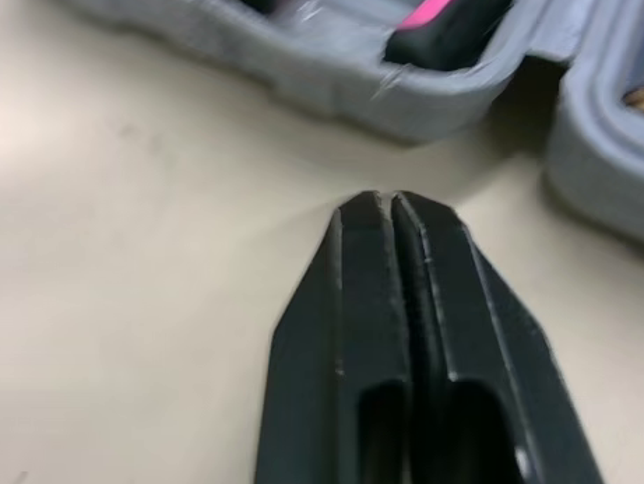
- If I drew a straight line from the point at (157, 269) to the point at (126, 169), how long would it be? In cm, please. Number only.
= 2.3
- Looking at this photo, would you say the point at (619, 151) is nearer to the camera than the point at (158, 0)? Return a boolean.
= true
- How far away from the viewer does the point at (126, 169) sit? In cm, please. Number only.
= 11.0
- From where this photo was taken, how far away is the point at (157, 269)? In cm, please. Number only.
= 9.9
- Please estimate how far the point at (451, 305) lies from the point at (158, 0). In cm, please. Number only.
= 8.6
